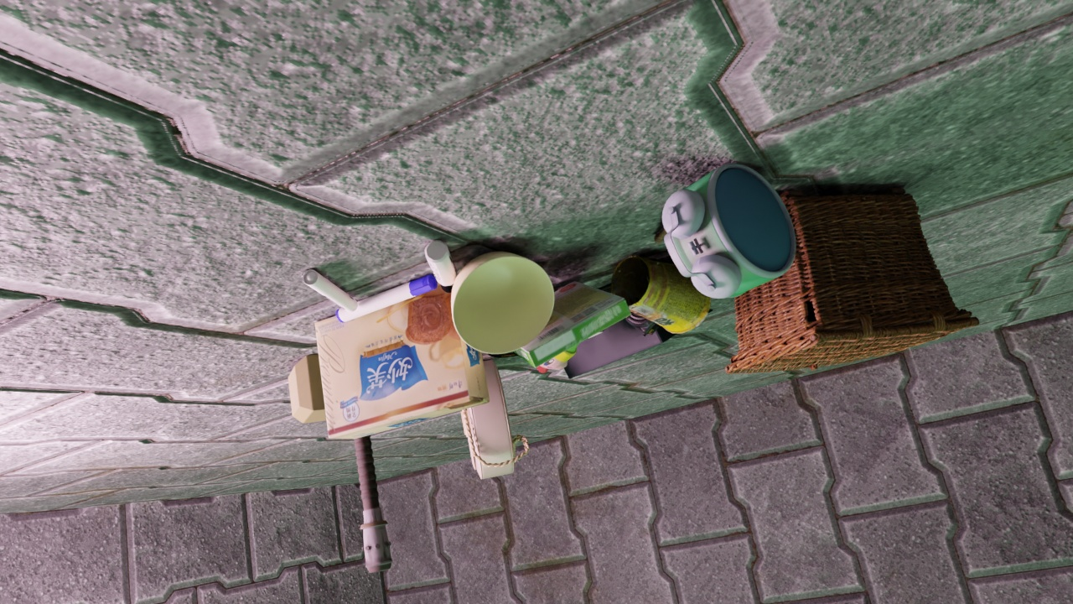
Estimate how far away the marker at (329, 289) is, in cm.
87.0
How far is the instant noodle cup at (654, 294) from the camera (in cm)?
100.5
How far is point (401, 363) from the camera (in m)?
0.929
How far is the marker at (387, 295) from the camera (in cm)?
92.6
